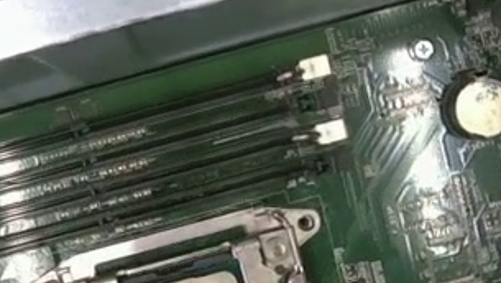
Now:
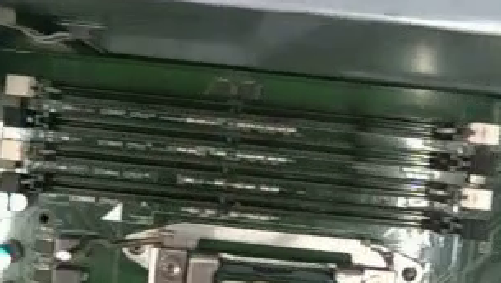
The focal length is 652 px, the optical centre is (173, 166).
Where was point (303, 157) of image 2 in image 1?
[162, 152]
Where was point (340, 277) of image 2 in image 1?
[239, 251]
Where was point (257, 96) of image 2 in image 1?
[95, 112]
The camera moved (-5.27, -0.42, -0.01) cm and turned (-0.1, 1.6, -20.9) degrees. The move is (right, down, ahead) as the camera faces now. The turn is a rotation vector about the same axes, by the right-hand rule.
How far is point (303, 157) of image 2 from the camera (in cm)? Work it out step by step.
Same point in image 1: (162, 152)
Lens distortion: small
Without the rotation = (162, 152) rotated by (0.1, -1.6, 20.9) degrees = (150, 145)
Parallax in x = 150 - 303 = -153 px
Pixels from centre = 150 - 173 = -23 px
Depth = (focal length * move right - pixels from centre * move ahead) / parallax = (652 * (-5.27) - (-23) * (-0.01)) / (-153) = (-3436.04 - 0.23) / (-153) = -3436.27 / (-153) = 22.5 cm
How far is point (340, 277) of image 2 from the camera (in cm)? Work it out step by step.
Same point in image 1: (239, 251)
Lens distortion: small
Without the rotation = (239, 251) rotated by (0.1, -1.6, 20.9) degrees = (187, 264)
Parallax in x = 187 - 340 = -153 px
Pixels from centre = 187 - 173 = 14 px
Depth = (focal length * move right - pixels from centre * move ahead) / parallax = (652 * (-5.27) - 14 * (-0.01)) / (-153) = (-3436.04 - (-0.14)) / (-153) = -3435.9 / (-153) = 22.5 cm
